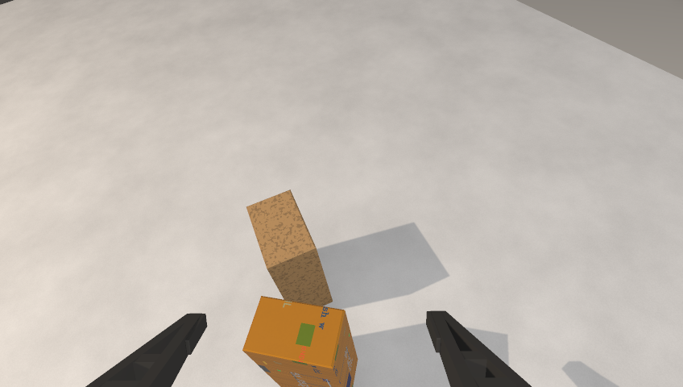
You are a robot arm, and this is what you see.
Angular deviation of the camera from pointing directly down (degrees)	38
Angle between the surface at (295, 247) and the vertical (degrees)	90
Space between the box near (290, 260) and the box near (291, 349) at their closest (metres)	0.019
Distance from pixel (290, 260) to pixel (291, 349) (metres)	0.052
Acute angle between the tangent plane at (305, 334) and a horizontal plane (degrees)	0
